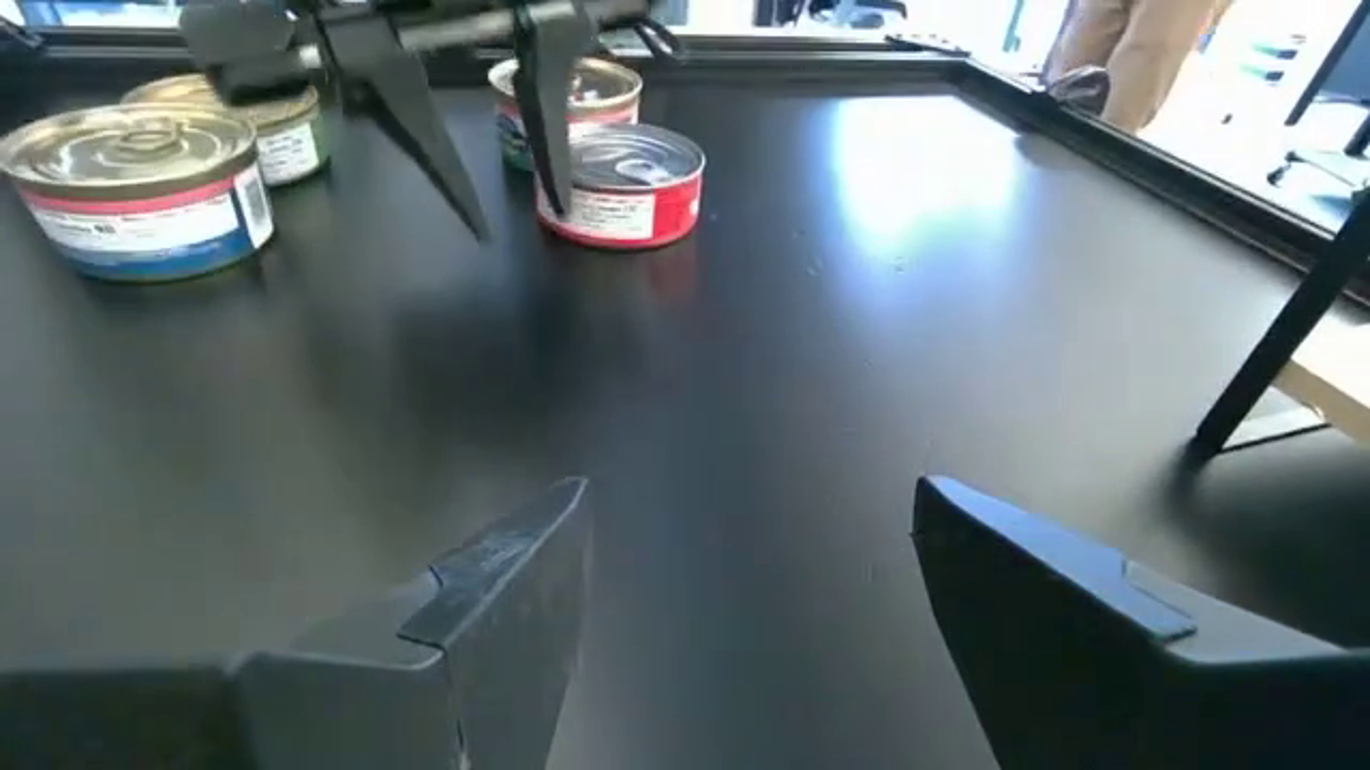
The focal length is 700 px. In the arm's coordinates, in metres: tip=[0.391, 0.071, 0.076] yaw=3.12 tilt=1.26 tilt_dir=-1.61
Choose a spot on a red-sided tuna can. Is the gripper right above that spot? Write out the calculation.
Red-sided tuna can: at (634, 161)
Going straight down, the gripper lands at: (716, 745)
Offset right in the image ~ -0.039 m
Offset up in the image ~ 0.263 m
Image right, in the arm's axes = (cos(yaw), sin(yaw)) = (cos(3.12), sin(3.12)) = (-1.000, 0.022)
Image up, in the arm's axes = (-sin(yaw), cos(yaw)) = (-0.022, -1.000)
Move = offset right * image right + offset up * image up = -0.039 * (-1.000, 0.022) + 0.263 * (-0.022, -1.000) = (0.033, -0.264) m
New position = tip + move = (0.391, 0.071) + (0.033, -0.264) = (0.424, -0.193) m
Distance to move = sqrt(0.033**2 + (-0.264)**2) = 0.266 m
Lined up (within 0.02 m)? 0.266 >= 0.02, so no
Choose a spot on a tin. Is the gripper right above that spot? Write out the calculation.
Tin: at (135, 174)
Going straight down, the gripper lands at: (716, 745)
Offset right in the image ~ -0.225 m
Offset up in the image ~ 0.182 m
Image right, in the arm's axes = (cos(yaw), sin(yaw)) = (cos(3.12), sin(3.12)) = (-1.000, 0.022)
Image up, in the arm's axes = (-sin(yaw), cos(yaw)) = (-0.022, -1.000)
Move = offset right * image right + offset up * image up = -0.225 * (-1.000, 0.022) + 0.182 * (-0.022, -1.000) = (0.221, -0.187) m
New position = tip + move = (0.391, 0.071) + (0.221, -0.187) = (0.612, -0.116) m
Distance to move = sqrt(0.221**2 + (-0.187)**2) = 0.289 m
Lined up (within 0.02 m)? 0.289 >= 0.02, so no
